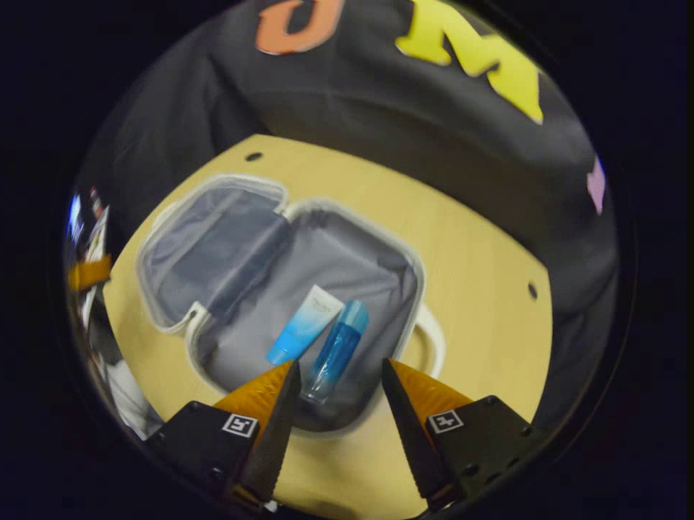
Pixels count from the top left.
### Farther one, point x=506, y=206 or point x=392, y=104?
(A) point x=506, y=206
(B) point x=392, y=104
(A)

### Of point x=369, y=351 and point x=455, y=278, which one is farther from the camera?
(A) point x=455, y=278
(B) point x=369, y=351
(A)

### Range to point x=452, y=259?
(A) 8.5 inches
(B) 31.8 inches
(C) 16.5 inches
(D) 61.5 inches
(C)

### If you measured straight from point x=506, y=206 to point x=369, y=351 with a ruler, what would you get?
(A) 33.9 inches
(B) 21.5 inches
(B)

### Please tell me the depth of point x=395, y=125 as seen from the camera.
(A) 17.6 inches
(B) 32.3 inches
(A)

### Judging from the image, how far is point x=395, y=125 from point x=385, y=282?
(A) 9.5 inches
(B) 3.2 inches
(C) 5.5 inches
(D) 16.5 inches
(D)

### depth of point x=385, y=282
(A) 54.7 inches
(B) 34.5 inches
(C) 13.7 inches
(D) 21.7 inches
(C)

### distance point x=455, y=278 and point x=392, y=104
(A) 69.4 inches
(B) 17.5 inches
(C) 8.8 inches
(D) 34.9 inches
(B)

